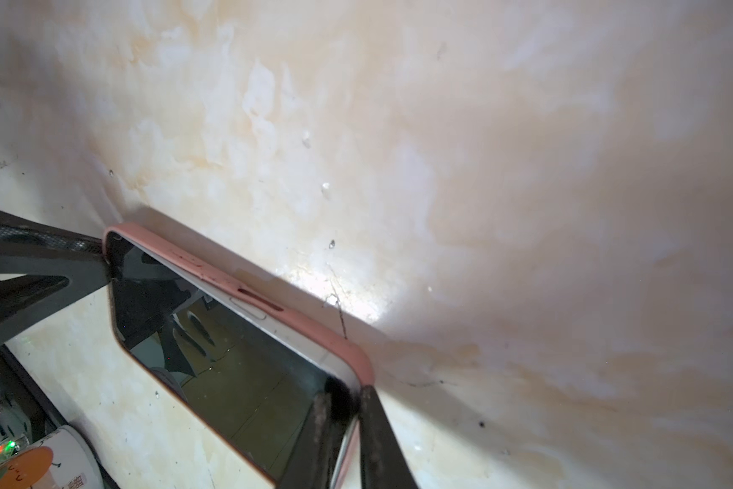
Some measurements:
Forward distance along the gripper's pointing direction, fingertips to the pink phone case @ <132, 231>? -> 2.6 inches
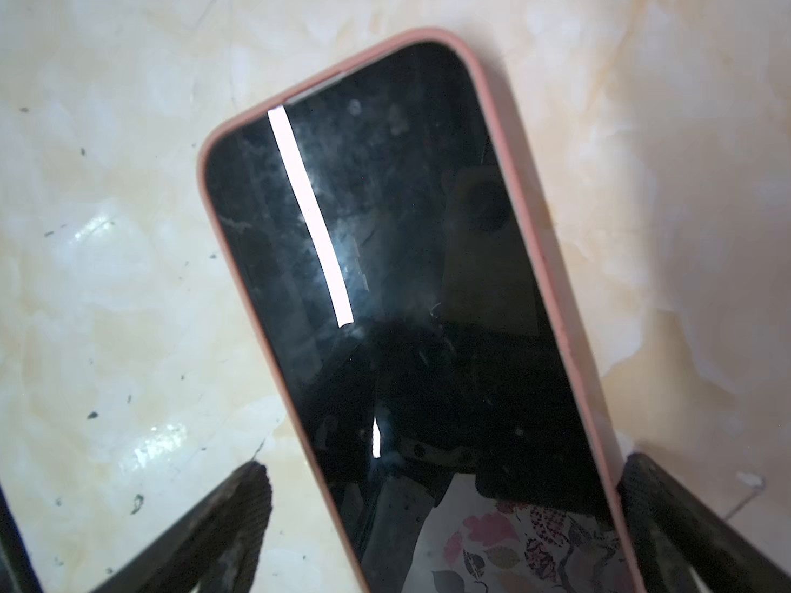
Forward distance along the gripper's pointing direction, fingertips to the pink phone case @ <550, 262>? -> 0.9 inches
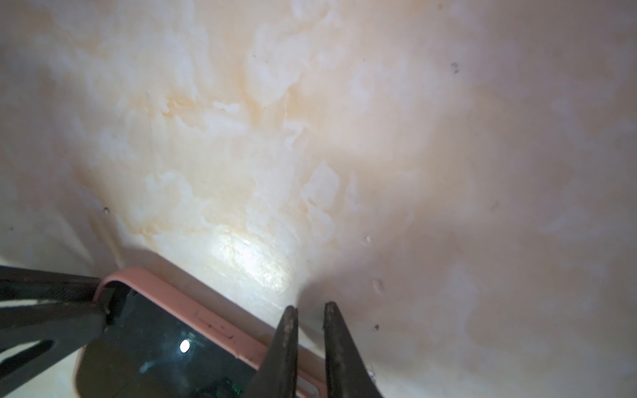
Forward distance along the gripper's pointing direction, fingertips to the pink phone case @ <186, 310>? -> 0.2 inches
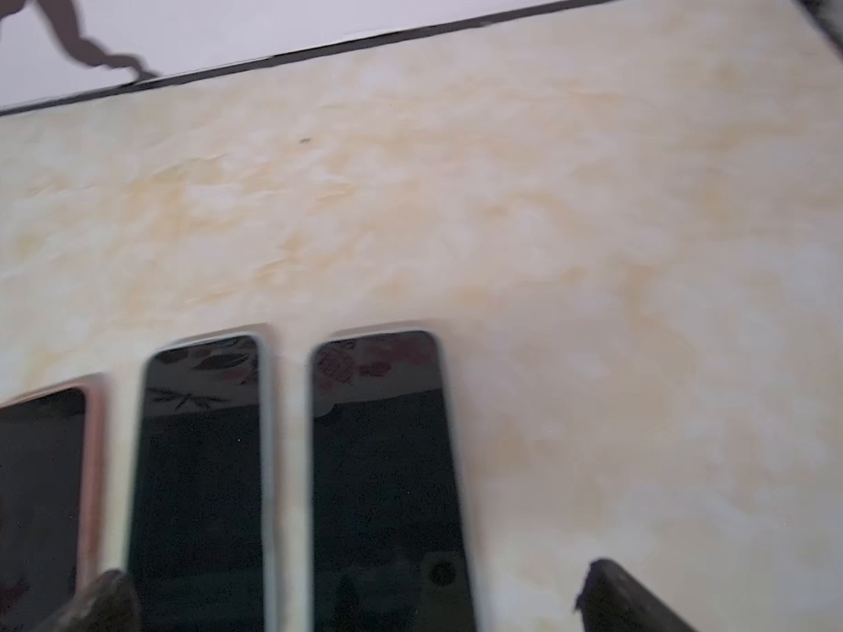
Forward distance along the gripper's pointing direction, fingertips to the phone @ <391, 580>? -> 2.7 inches
